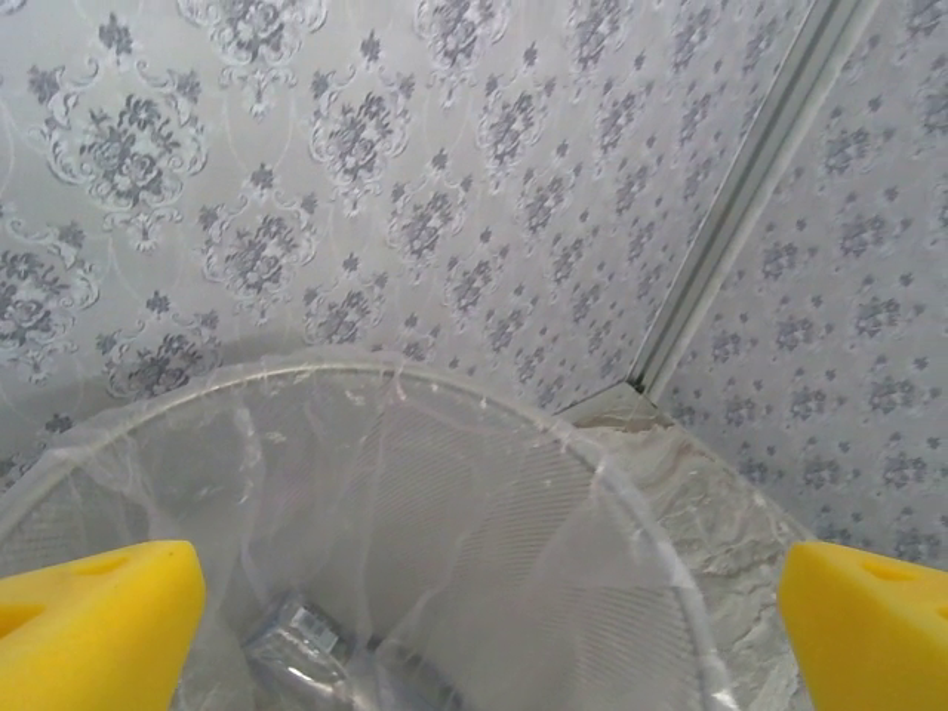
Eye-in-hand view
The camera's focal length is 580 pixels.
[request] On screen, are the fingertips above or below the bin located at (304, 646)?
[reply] above
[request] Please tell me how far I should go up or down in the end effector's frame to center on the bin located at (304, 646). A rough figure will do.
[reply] down 25 centimetres
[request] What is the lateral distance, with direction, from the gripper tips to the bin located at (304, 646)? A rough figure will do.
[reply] left 11 centimetres
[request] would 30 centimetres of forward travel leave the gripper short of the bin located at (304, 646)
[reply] no
